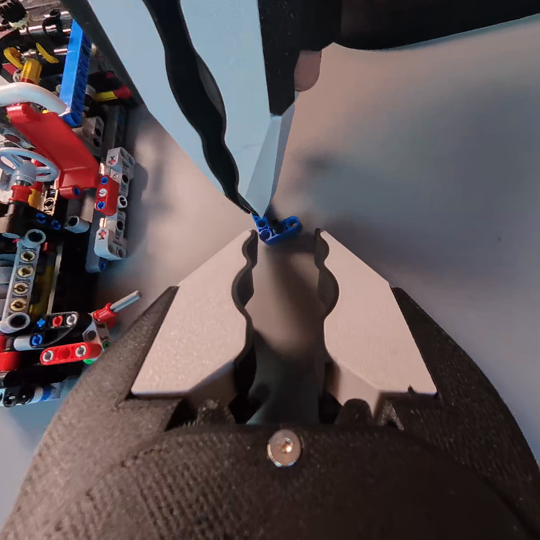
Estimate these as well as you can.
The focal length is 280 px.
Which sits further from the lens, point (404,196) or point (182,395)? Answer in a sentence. Of point (182,395) and point (404,196), the more remote from the camera is point (404,196).
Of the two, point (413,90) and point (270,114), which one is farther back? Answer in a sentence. Depth comparison of point (413,90) and point (270,114): the farther is point (413,90).
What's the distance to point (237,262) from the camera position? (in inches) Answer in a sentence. Point (237,262) lies at roughly 4.2 in from the camera.
